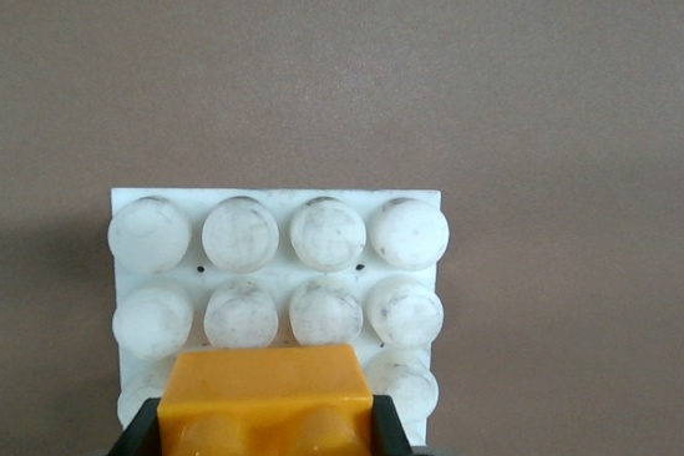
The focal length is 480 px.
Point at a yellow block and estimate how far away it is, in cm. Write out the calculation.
Pixel: (275, 419)
Edge pixels: (162, 439), (368, 433)
Apparent size = sqrt((368 - 162)^2 + (439 - 433)^2) = 206 px
Real size: about 5.7 cm
Distance = focal length * real size / apparent size = 480 * 5.7 / 206 = 13.3 cm
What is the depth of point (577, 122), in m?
0.200
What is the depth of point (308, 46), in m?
0.183
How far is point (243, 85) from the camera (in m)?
0.182
